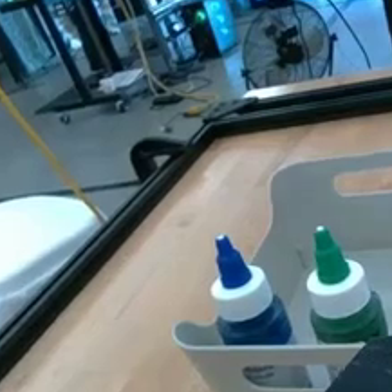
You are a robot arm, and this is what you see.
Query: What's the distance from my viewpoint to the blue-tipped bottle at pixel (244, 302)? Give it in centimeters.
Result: 27.8 cm
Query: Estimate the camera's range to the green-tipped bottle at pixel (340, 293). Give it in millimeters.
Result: 251 mm
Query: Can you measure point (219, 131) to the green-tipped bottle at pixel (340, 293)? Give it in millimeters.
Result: 603 mm
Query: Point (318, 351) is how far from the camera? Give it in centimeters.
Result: 25.1 cm
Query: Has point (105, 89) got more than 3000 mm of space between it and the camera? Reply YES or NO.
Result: YES
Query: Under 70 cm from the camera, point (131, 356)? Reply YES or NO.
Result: YES
